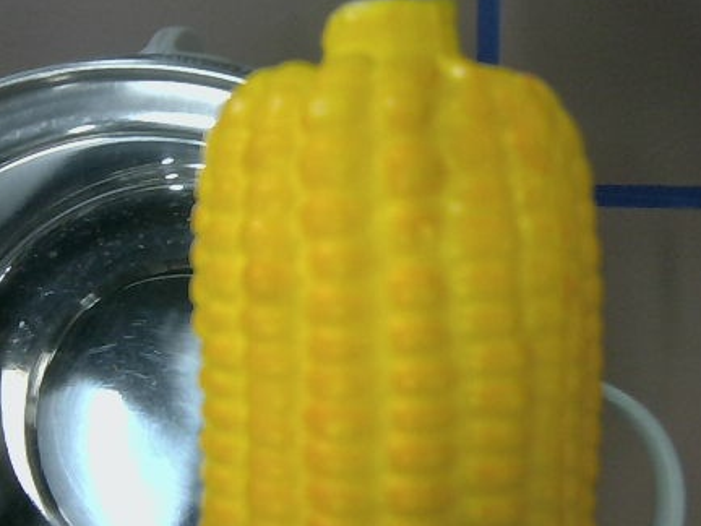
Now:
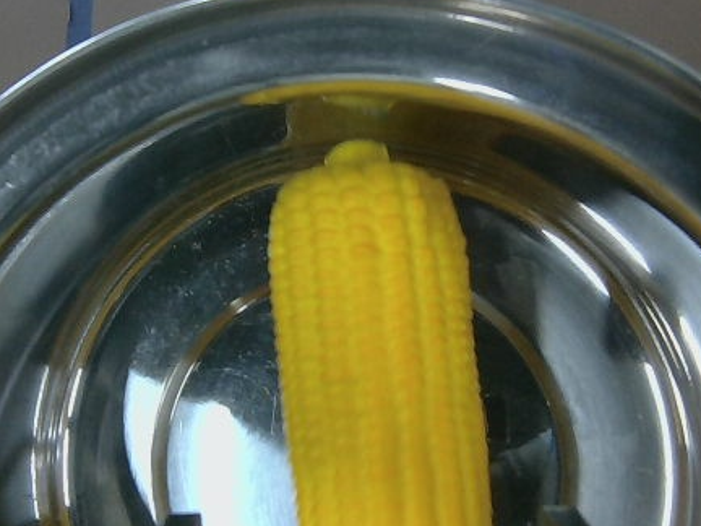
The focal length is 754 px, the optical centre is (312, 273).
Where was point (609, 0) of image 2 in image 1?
hidden
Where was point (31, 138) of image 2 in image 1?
out of view
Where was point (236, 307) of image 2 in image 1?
[89, 303]
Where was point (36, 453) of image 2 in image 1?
out of view
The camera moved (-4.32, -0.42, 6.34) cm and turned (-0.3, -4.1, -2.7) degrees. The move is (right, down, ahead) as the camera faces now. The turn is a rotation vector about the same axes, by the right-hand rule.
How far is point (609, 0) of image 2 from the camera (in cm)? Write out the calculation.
In image 1: hidden, so can't triangulate
Depth by eye ≈ 27.4 cm
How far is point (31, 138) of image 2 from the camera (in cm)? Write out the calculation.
In image 1: out of view, so can't triangulate
Depth by eye ≈ 17.3 cm
